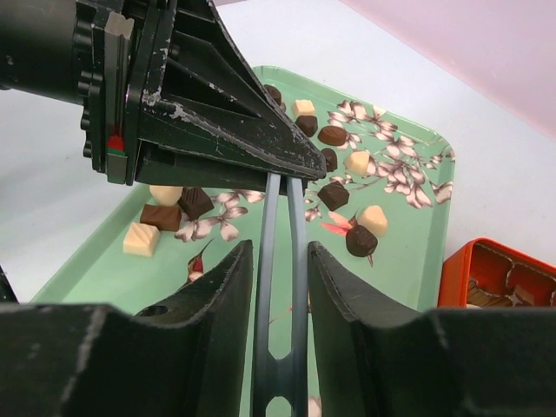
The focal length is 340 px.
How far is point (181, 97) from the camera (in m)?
0.139
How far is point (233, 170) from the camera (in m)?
0.153
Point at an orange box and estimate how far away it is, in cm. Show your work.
Pixel: (506, 274)
Opposite edges: (496, 242), (496, 298)
Span in the image = 298 - 242 = 56 px
Real span ≈ 5.1 cm
Depth = focal length * real span / span in the image = 340 * 5.1 / 56 = 31.0 cm
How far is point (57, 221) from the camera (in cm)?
31.5
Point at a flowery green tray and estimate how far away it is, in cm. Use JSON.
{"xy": [410, 171], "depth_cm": 43.4}
